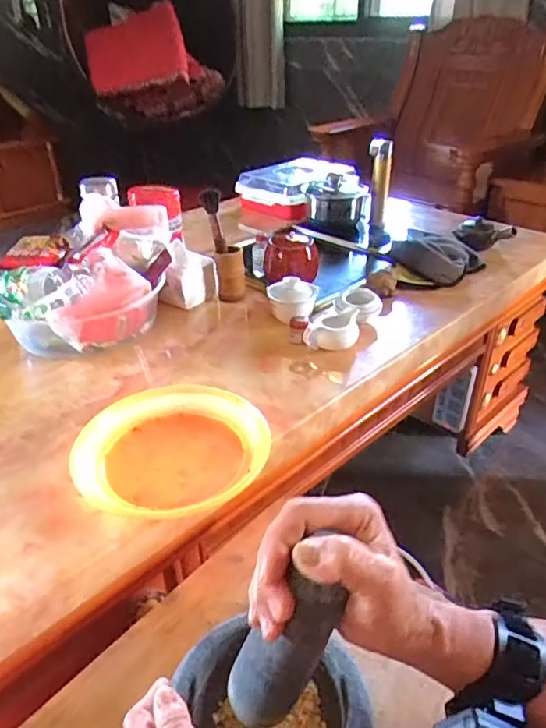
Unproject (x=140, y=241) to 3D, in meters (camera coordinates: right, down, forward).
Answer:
(-0.219, -0.203, 0.880)

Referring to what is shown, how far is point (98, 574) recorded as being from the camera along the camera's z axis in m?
0.538

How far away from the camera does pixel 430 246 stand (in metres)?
1.118

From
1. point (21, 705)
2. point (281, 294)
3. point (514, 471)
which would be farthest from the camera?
point (514, 471)

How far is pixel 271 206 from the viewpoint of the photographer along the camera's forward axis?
1.464 meters

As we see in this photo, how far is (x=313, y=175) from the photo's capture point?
64.72 inches

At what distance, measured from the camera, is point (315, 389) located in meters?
0.771

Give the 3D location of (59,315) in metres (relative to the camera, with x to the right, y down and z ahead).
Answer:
(-0.313, -0.072, 0.784)

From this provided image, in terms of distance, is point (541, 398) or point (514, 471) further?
point (541, 398)

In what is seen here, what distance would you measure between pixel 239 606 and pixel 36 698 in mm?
255

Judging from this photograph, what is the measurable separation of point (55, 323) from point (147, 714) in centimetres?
57.3

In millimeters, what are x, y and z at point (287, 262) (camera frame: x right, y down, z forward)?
(28, -196, 1026)

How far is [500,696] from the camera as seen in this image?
316mm

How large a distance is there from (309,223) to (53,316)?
75.9cm

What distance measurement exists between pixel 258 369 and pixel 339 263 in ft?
1.792

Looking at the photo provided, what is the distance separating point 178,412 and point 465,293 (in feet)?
2.078

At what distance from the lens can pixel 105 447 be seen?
0.652 metres

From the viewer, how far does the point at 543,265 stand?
1179 mm

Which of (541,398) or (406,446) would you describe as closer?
(406,446)

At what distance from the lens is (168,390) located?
724 mm

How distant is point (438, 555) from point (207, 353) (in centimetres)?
75.4

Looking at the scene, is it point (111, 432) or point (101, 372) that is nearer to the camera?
point (111, 432)

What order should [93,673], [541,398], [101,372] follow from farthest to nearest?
[541,398] > [101,372] > [93,673]
